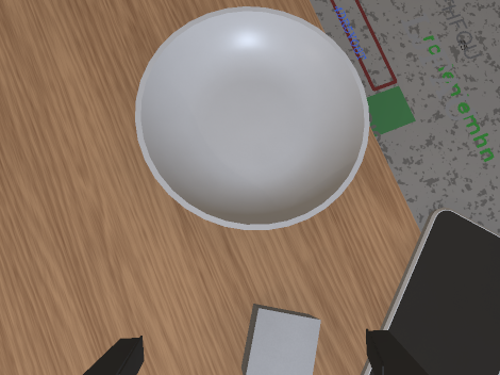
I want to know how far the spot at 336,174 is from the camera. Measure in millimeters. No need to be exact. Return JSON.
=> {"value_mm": 254}
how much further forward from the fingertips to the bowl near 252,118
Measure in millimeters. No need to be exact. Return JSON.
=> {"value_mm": 109}
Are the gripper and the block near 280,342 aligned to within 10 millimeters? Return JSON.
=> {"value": false}
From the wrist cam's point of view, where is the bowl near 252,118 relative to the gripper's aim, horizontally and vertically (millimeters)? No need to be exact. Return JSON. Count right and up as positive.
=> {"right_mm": -5, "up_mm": 83}
